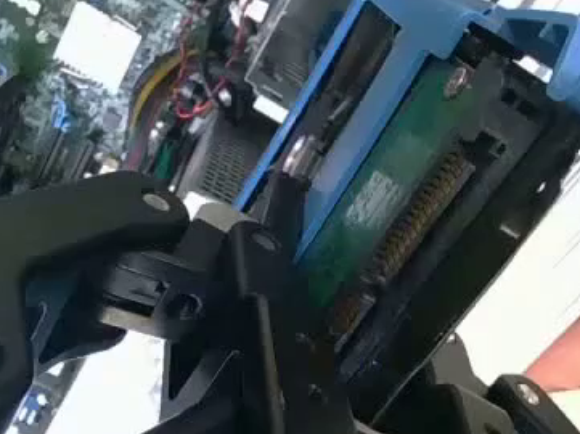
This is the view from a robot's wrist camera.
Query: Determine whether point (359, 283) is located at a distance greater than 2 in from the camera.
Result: Yes.
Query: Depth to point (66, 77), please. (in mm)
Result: 439 mm.
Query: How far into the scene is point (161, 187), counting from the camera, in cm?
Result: 11.6 cm.
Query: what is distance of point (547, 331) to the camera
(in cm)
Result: 54.9 cm.
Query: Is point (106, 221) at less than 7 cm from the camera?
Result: No.
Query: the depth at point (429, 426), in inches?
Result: 4.0 in.
